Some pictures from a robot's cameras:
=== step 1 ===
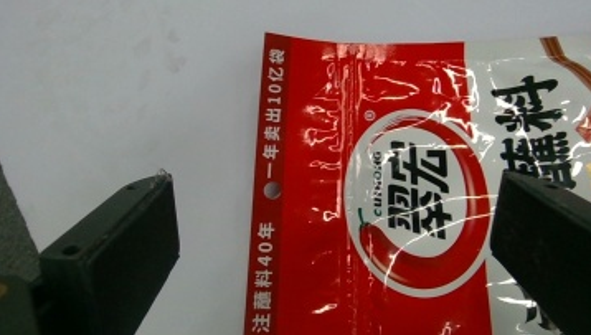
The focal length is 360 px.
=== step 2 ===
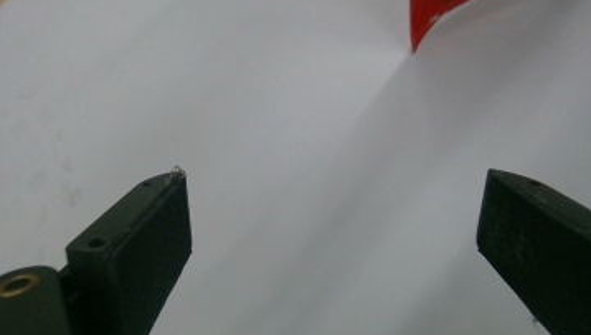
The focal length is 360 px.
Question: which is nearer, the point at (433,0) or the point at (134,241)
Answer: point at (134,241)

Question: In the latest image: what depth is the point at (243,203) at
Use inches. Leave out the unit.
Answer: 7.9

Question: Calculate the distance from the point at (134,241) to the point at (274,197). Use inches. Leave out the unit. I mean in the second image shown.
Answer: 5.1

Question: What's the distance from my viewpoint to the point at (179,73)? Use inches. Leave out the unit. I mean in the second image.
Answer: 9.3

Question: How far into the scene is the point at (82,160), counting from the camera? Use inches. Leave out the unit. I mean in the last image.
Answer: 8.8

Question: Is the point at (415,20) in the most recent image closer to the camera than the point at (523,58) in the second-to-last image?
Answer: No.

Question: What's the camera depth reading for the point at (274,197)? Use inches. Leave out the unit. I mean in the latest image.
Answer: 7.9

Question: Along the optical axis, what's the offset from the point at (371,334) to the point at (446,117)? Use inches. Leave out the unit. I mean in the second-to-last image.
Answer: 0.9

